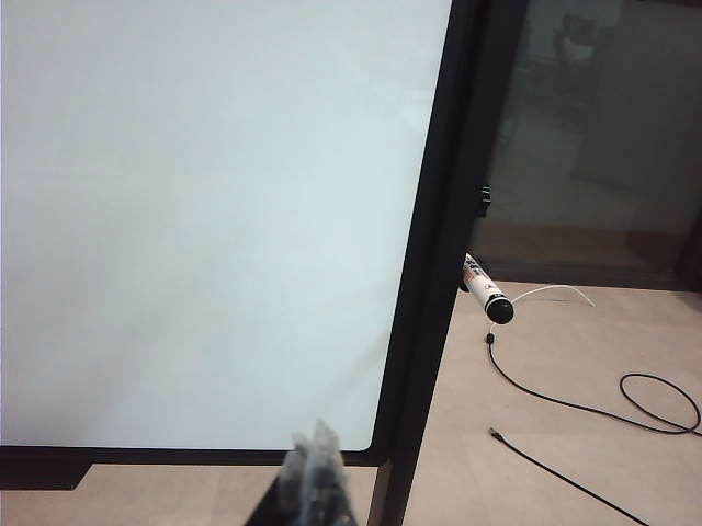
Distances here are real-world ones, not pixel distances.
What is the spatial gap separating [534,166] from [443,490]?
53.73 inches

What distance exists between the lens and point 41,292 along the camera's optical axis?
313 mm

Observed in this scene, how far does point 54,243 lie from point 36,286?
0.109ft

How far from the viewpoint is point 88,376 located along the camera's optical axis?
34.4 cm

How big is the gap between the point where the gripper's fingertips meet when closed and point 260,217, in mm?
225

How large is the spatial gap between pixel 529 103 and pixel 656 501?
1.381 metres

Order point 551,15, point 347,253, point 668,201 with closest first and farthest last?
1. point 347,253
2. point 551,15
3. point 668,201

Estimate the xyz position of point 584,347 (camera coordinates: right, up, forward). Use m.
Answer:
(0.838, -0.320, 1.852)

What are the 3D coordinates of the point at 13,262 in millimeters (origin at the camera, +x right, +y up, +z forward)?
(-208, -1, 303)

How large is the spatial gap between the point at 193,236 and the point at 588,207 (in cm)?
215.7

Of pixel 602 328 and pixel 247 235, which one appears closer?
pixel 247 235

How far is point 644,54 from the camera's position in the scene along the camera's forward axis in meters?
1.879

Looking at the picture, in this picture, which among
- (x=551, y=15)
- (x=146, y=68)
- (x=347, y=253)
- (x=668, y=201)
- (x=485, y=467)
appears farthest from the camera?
(x=668, y=201)

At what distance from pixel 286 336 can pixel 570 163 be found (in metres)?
1.989

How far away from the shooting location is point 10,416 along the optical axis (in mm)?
351

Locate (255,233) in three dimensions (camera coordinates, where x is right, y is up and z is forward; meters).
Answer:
(-0.064, 0.017, 0.310)

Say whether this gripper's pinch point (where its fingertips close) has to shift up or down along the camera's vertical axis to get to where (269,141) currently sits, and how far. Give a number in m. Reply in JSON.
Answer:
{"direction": "up", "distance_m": 0.106}

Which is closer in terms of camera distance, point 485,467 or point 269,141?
point 269,141

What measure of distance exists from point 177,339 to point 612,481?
130.6cm

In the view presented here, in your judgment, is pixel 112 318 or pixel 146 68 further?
pixel 112 318

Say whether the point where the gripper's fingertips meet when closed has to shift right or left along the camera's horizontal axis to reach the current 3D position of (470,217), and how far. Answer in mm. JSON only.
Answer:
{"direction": "right", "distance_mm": 78}

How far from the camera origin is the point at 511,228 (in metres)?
2.155

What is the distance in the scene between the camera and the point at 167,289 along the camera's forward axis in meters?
0.321

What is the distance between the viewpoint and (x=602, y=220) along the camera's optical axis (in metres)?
2.194

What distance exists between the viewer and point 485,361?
168.6 cm

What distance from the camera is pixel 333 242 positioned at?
1.044 feet

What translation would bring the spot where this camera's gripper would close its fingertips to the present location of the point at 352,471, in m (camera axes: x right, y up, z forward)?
(-0.002, -0.467, 1.103)
